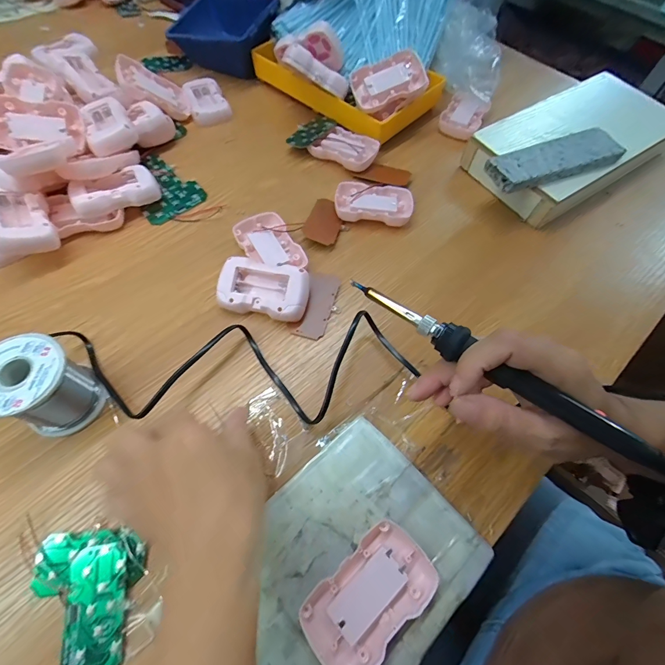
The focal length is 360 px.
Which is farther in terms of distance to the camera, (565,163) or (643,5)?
(643,5)

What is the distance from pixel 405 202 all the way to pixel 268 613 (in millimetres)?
406

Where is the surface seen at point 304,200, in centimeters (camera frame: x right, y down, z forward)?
(-3.4, -16.0, 43.0)

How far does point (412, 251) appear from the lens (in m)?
0.422

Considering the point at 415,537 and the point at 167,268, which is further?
the point at 167,268

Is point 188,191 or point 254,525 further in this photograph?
point 188,191

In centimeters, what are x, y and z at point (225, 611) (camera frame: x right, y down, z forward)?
(-4.9, 12.7, 16.1)

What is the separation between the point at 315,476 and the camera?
0.280m

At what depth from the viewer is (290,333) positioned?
34.6cm

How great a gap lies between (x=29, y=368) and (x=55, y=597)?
15.8 cm

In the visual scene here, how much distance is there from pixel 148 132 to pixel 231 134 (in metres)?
0.105

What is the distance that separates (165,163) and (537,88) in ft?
2.009

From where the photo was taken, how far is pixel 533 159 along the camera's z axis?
389 millimetres

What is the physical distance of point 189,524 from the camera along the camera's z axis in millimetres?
179

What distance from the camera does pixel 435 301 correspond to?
0.433 meters

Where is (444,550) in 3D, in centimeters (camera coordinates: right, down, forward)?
(8.2, 16.0, 26.1)

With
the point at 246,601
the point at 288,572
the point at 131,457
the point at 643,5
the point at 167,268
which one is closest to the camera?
the point at 246,601

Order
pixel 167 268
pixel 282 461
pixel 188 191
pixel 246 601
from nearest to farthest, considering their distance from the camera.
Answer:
pixel 246 601
pixel 282 461
pixel 167 268
pixel 188 191

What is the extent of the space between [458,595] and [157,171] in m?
0.525

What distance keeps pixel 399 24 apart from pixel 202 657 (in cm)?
63.5

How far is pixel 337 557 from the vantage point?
0.255m

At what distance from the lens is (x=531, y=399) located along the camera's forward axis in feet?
0.665

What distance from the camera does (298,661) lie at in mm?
227
